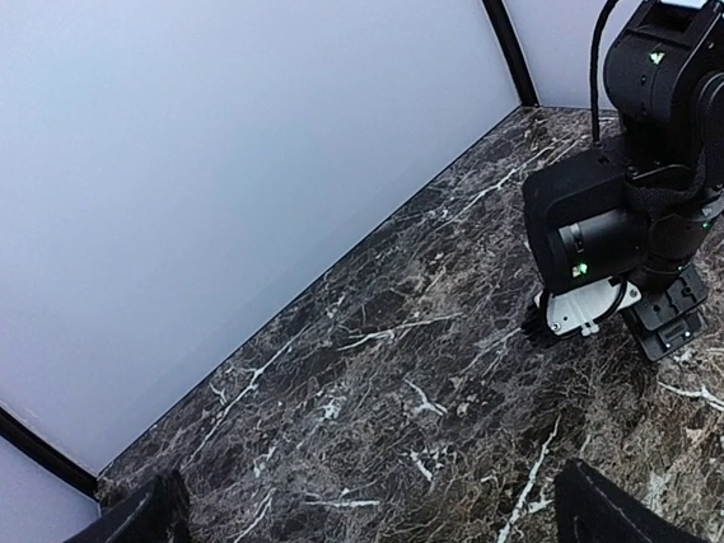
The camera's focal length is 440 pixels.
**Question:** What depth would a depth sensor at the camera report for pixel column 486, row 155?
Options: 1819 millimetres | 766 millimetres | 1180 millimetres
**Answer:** 766 millimetres

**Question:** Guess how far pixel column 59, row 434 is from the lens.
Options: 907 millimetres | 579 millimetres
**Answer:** 579 millimetres

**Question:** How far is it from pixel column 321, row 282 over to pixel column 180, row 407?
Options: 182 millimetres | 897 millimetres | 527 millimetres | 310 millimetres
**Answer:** 310 millimetres

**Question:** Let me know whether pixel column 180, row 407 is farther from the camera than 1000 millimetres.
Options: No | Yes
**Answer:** No

